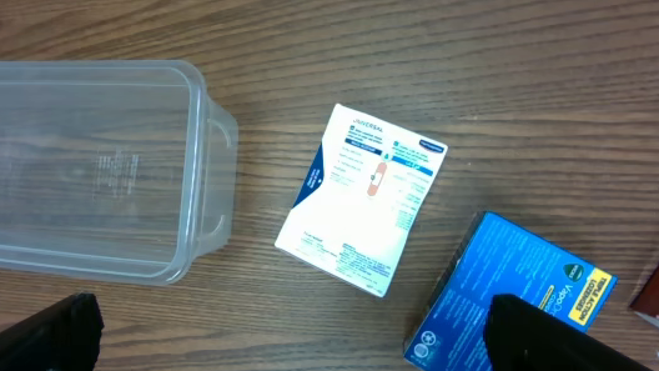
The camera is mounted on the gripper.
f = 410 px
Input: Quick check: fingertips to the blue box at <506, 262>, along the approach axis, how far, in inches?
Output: 5.3 in
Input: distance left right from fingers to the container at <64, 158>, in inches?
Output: 8.1 in to the left
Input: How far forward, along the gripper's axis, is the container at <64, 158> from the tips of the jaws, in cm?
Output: 26.5 cm
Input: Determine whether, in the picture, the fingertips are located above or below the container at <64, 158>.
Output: below
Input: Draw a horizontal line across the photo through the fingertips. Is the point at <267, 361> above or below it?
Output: below
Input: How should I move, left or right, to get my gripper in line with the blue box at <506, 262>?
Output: right
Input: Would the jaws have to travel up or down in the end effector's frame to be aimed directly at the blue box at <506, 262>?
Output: down
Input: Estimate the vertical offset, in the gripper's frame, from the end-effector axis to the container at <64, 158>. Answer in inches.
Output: 2.9 in down
